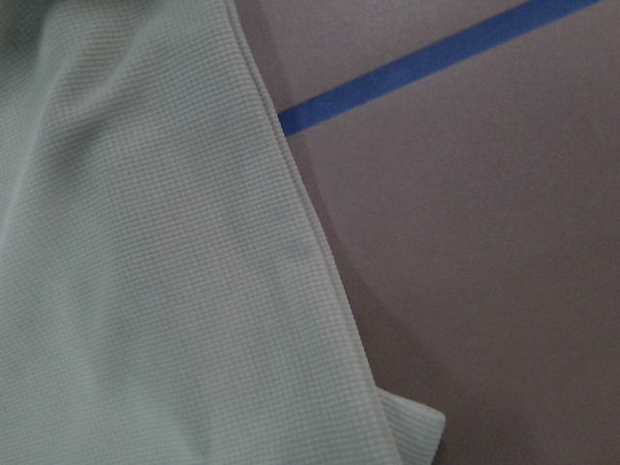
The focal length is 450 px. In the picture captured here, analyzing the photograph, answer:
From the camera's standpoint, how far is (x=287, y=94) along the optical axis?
172mm

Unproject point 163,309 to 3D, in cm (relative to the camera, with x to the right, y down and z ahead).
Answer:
(-5.7, 3.0, 17.2)

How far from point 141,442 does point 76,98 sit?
0.14m

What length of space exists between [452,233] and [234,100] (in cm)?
9.5

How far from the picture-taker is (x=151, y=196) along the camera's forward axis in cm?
17.2

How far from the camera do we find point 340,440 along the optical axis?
15.6 centimetres

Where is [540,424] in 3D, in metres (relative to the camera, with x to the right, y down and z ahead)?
(0.081, 0.069, 0.158)

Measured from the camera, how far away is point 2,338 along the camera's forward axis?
18.9 centimetres

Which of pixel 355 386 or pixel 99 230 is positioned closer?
pixel 355 386

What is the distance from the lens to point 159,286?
0.17 metres

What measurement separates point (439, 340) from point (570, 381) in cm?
4.6

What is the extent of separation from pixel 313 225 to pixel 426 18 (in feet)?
0.28

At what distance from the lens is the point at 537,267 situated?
157 millimetres

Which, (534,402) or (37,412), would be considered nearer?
(534,402)

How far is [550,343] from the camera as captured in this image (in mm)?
157

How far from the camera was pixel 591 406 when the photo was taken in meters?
0.15

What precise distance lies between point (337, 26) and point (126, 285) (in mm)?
127

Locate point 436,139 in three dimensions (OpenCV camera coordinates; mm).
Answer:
(45, -33, 162)

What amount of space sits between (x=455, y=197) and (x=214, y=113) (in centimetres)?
9.5

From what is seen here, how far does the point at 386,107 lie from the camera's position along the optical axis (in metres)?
0.17

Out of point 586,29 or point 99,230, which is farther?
point 99,230
